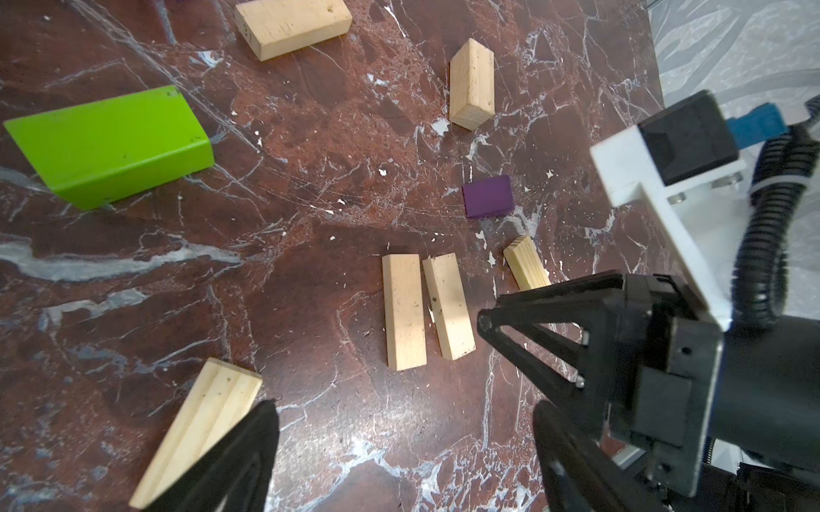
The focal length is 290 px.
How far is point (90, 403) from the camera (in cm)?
13.3
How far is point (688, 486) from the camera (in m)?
0.11
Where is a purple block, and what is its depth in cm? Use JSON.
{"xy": [488, 194], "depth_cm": 25.9}
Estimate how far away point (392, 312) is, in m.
0.20
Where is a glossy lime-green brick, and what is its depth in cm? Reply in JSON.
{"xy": [103, 150], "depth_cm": 12.4}
